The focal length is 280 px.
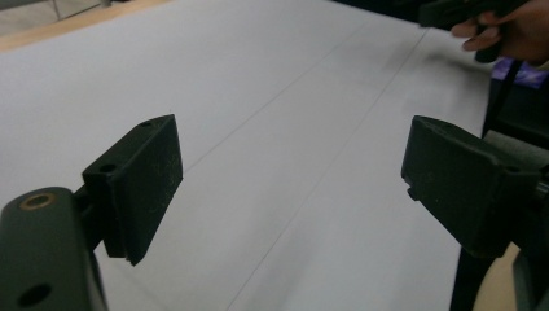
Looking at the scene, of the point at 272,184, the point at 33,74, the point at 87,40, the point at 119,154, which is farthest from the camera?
the point at 87,40

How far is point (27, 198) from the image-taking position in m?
0.065

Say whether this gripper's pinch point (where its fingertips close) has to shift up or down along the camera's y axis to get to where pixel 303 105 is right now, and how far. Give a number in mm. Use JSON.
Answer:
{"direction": "up", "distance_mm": 49}

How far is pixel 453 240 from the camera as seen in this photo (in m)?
0.199

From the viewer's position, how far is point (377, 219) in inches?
8.12

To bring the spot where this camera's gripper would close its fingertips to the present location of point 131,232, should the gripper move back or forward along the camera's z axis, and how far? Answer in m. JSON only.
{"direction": "back", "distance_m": 0.035}

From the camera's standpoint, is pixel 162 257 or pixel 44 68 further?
pixel 44 68

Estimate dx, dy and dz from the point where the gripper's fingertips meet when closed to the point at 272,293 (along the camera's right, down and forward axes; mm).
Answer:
(-6, 85, 55)

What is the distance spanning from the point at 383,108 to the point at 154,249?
26.5 cm

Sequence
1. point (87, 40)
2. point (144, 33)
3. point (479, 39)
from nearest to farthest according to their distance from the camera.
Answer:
point (479, 39)
point (87, 40)
point (144, 33)

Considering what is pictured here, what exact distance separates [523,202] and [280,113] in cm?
23.5

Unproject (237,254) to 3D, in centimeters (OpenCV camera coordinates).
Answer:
(-2.3, 6.3, 17.8)

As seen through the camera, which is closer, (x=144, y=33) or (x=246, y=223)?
(x=246, y=223)

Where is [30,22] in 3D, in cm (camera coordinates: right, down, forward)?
(-161.6, -88.1, 185.2)

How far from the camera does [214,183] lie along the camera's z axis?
217 mm

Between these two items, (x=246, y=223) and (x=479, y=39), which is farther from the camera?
(x=479, y=39)

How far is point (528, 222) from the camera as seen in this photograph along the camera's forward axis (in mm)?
65

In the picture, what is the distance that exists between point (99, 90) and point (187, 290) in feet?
0.770

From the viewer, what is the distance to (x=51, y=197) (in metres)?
0.065

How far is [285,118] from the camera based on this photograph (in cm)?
28.4

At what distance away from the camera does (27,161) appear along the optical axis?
21.5cm

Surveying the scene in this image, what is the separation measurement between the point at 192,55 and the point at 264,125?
0.539 feet

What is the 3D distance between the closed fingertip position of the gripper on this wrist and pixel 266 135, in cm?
15.6

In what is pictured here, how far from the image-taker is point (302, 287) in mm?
167

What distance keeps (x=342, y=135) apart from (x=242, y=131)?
0.315 feet

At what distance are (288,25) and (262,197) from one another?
351 millimetres

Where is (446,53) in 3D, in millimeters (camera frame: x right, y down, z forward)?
(266, -158, 432)
